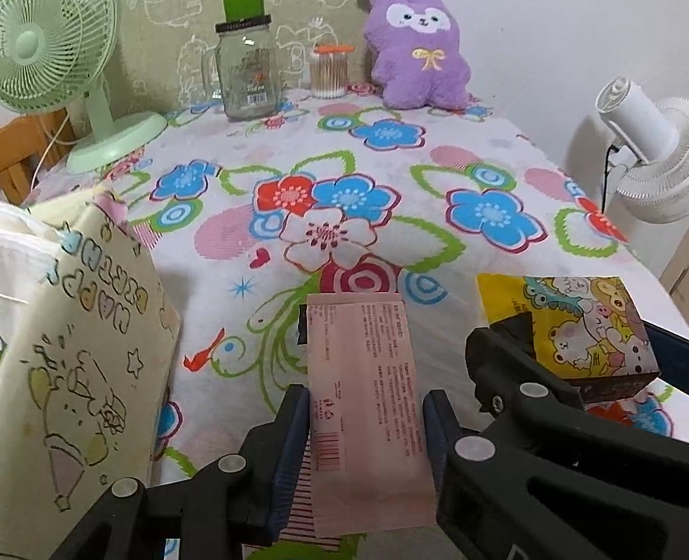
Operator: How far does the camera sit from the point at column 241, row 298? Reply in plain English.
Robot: Close to 215 mm.
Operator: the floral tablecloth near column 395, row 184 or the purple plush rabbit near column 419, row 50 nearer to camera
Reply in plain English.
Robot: That's the floral tablecloth.
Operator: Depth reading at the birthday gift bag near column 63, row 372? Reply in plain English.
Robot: 90 mm.
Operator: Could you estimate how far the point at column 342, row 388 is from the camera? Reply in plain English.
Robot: It's roughly 120 mm from the lens.
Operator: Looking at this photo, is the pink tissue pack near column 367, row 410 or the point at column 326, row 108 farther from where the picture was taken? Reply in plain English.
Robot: The point at column 326, row 108 sits farther back.
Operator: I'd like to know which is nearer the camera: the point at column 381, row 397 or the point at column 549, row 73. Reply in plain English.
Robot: Looks like the point at column 381, row 397.
